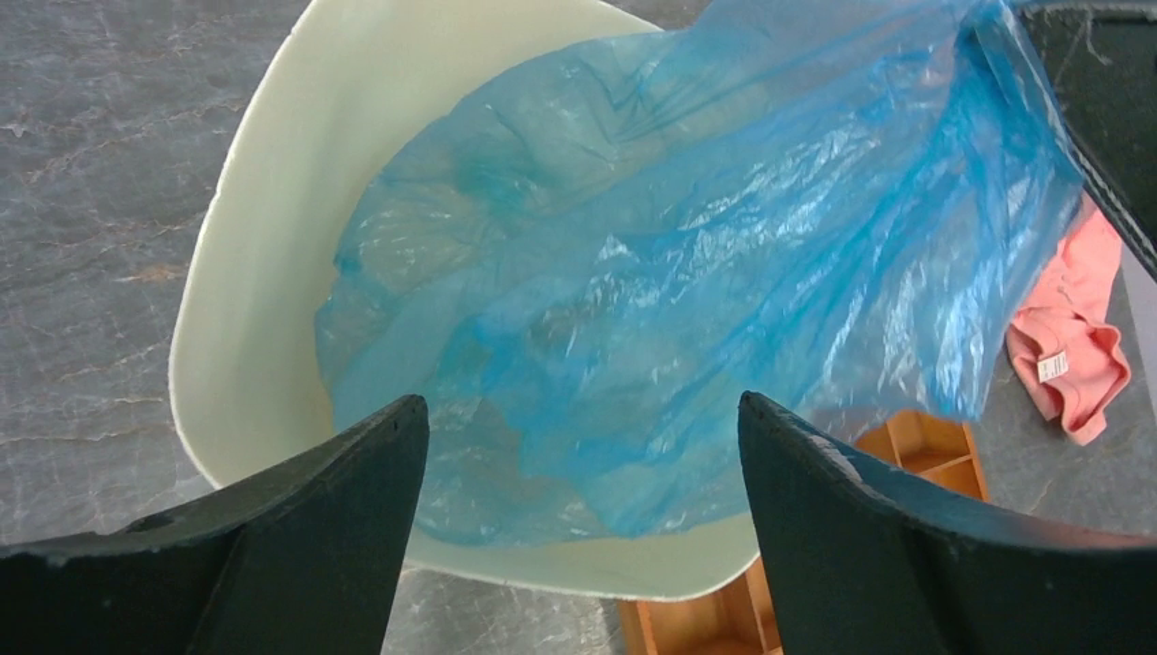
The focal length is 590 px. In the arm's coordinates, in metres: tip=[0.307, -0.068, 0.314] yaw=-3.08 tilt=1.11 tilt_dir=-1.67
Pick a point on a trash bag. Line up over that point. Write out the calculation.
Trash bag: at (741, 204)
Spot straight below the gripper: (458, 436)
Gap right in the picture ≈ 0.043 m
Gap up in the picture ≈ 0.054 m
Picture right, in the arm's axes = (cos(yaw), sin(yaw)) = (cos(-3.08), sin(-3.08)) = (-0.998, -0.062)
Picture up, in the arm's axes = (-sin(yaw), cos(yaw)) = (0.062, -0.998)
Move = gap right × picture right + gap up × picture up = 0.043 × (-0.998, -0.062) + 0.054 × (0.062, -0.998) = (-0.040, -0.057) m
Goal = tip + move = (0.307, -0.068) + (-0.040, -0.057) = (0.267, -0.125) m
Distance to move = √((-0.040)² + (-0.057)²) = 0.070 m
Lined up to begin with (within 0.02 m)? 0.070 ≥ 0.02, so no
